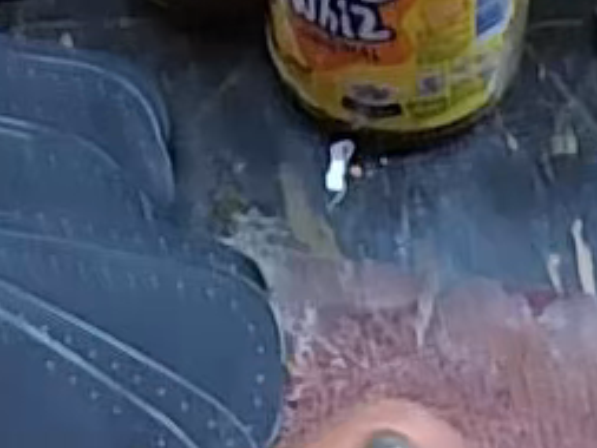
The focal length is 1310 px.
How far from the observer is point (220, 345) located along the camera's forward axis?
0.334 meters

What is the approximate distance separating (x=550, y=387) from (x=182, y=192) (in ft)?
0.405

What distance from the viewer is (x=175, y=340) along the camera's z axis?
334mm

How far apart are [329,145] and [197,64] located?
0.176 feet

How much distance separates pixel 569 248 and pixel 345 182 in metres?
0.068

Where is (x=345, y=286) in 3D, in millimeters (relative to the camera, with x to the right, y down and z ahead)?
(13, 17, 364)

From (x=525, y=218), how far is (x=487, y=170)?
0.76 inches

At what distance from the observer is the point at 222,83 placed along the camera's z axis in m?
0.423

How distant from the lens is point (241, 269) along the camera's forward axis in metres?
0.346

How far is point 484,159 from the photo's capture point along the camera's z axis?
1.333 ft

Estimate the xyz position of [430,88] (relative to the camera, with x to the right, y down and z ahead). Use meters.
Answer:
(0.038, -0.039, 0.383)

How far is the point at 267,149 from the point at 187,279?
3.12 inches

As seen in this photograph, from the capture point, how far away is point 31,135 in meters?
0.383

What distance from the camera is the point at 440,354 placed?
352 millimetres

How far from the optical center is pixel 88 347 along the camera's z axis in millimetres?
333

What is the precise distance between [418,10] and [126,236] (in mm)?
100

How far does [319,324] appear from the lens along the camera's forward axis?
0.356m

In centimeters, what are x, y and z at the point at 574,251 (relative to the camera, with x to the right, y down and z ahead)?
(8.0, 0.8, 39.0)
